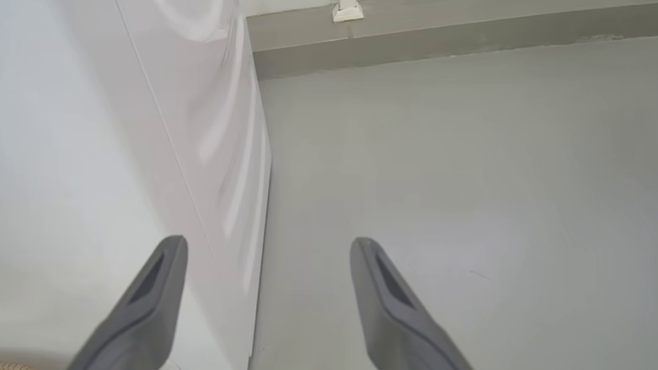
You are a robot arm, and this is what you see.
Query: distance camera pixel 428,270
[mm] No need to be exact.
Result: 569
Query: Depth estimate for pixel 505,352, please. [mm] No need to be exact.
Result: 477
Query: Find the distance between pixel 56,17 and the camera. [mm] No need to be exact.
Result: 168
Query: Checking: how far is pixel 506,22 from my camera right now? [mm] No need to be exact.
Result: 1000
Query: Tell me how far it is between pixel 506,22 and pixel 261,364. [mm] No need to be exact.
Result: 903
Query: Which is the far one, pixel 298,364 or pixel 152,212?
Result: pixel 298,364
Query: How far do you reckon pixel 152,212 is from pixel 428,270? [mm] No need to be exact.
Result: 414
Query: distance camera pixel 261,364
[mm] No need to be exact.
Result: 471
